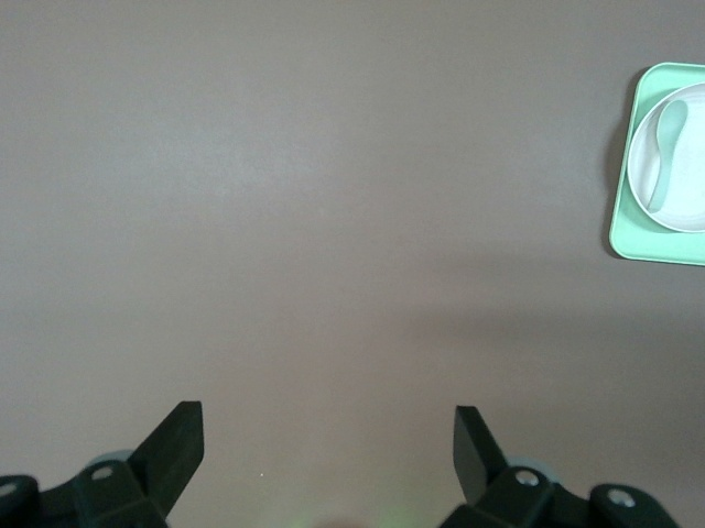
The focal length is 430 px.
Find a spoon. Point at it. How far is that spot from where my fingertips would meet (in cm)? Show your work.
Where the fingertips would meet: at (329, 429), depth ≈ 16.4 cm
Spoon: at (663, 149), depth ≈ 57.0 cm
Forward = object depth − fingertip depth = 57.0 − 16.4 = 40.6 cm
Right of the fingertips ≈ 42.5 cm
Down from the fingertips ≈ -22.4 cm
Distance = √(forward² + right² + down²) = √(40.6² + 42.5² + (-22.4)²) = 62.9 cm
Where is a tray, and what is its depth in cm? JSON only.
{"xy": [630, 235], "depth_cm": 60.4}
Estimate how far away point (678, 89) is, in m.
0.573
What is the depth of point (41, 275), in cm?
64.6
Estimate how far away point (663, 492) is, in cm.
66.4
